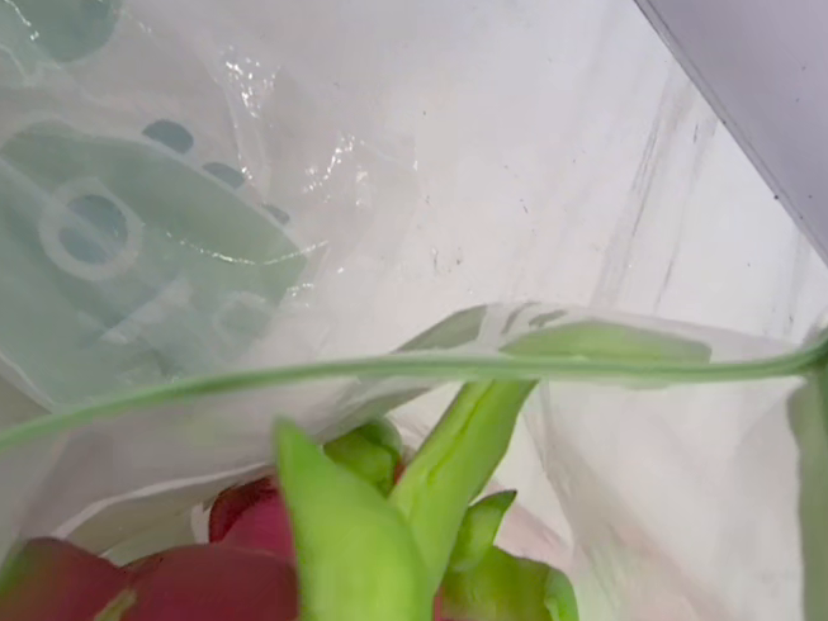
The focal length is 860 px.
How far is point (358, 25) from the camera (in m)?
0.51
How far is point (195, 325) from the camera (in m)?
0.41
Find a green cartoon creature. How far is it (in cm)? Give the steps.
Pixel: (131, 276)
Opposite edges: (19, 374), (190, 162)
Span in pixels = √((190 − 19)² + (374 − 162)²) = 272 px
Real span ≈ 12.6 cm
Depth = focal length × real span ÷ span in pixels = 860 × 12.6 ÷ 272 = 39.8 cm
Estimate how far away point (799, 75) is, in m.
0.65
